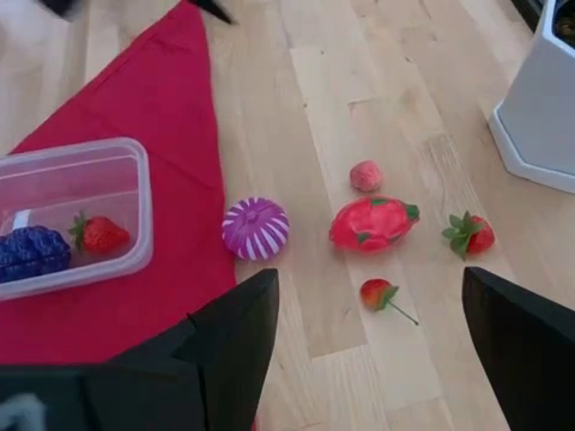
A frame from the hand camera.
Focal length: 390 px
By how much, and which way, is the small red strawberry off to the side of the gripper in millimeters? A rough figure will do. Answer: I'd say 205 millimetres left.
What is the distance between the camera and the pink ball in millimeters? A rough figure will do. Answer: It's roughly 359 millimetres from the lens.
Give me the range from the camera to the small red strawberry. Report lengths in millimeters. A rough figure will do. Answer: It's roughly 320 millimetres from the lens.
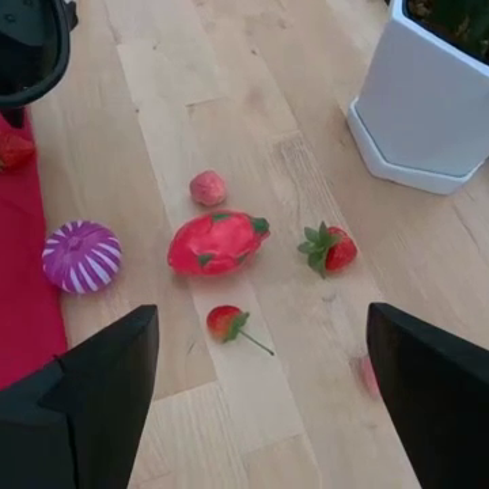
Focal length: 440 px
By how much, and which way, is the pink-red dragon fruit off to the side of the gripper in millimeters? A rough figure will do. Answer: I'd say 12 millimetres left.
What is the distance between the camera and the pink-red dragon fruit in millimeters? A rough figure will do. Answer: It's roughly 311 millimetres from the lens.
Give me the range from the camera to the pink ball. Report lengths in millimeters. A rough figure will do. Answer: It's roughly 354 millimetres from the lens.
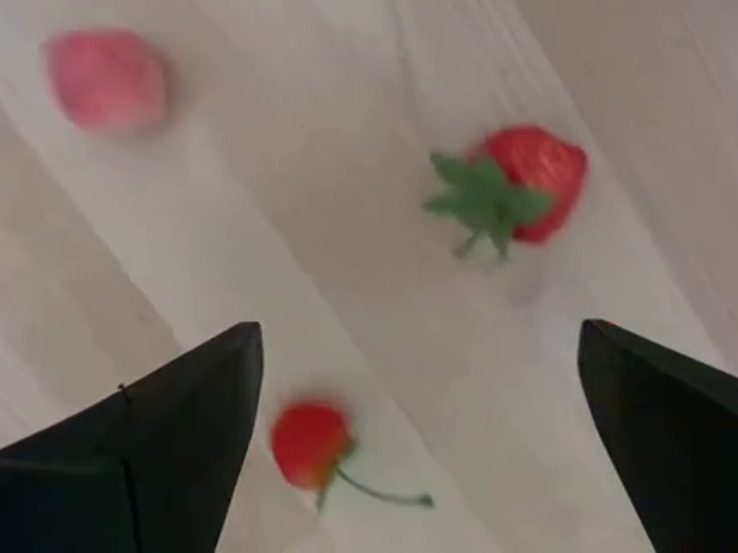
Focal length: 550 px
By how much, and which way, is the strawberry at (x=521, y=179) off to the side of the gripper in millimeters? A rough figure will do. Answer: I'd say 27 millimetres right.
What is the distance between the camera and the strawberry at (x=521, y=179) in millimeters? A rough figure will do. Answer: It's roughly 134 millimetres from the lens.
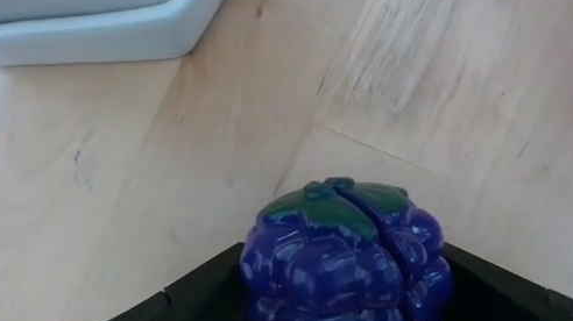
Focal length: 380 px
What is the distance between the camera and the dark purple toy berry in millimeters? A rough figure will do. Answer: It's roughly 73 millimetres from the lens.
